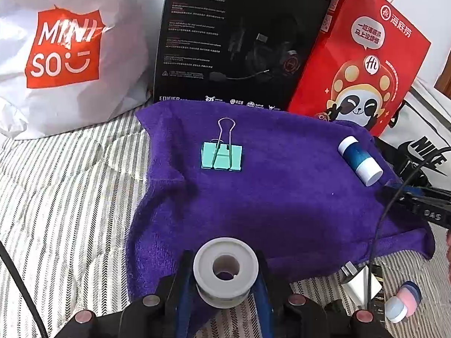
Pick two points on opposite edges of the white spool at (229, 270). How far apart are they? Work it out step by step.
Actual size ≈ 2.8 cm
Edges: (195, 280), (257, 263)
Size in pixels = sqrt((257 - 195)^2 + (280 - 263)^2) = 64 px
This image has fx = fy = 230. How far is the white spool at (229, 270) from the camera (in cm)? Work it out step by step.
Distance from the camera = focal length * actual size / size in pixels = 230 * 2.8 / 64 = 10.1 cm
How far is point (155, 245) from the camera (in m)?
0.133
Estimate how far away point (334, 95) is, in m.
0.295
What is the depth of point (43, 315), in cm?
11.4
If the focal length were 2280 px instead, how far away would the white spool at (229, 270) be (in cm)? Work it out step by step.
Distance from the camera = focal length * actual size / size in pixels = 2280 * 2.8 / 64 = 99.8 cm
